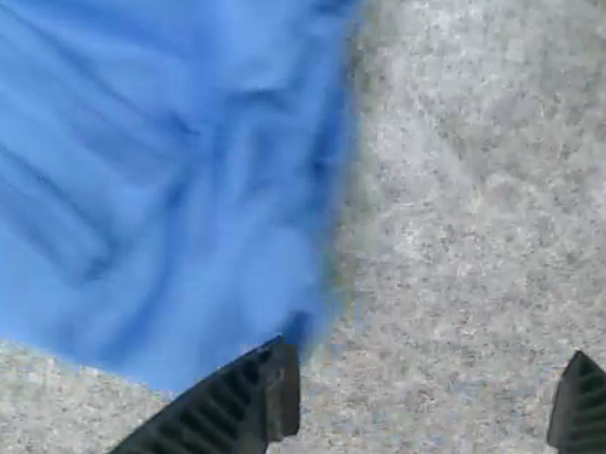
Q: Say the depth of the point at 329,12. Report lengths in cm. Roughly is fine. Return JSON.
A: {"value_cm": 16}
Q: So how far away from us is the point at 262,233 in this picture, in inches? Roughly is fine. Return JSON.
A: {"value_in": 7}
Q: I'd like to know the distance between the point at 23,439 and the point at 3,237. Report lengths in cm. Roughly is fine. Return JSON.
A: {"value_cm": 8}
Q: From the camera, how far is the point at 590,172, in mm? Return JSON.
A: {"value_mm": 165}
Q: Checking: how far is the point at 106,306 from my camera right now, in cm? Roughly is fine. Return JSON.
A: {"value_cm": 20}
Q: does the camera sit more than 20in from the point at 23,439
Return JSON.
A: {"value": false}
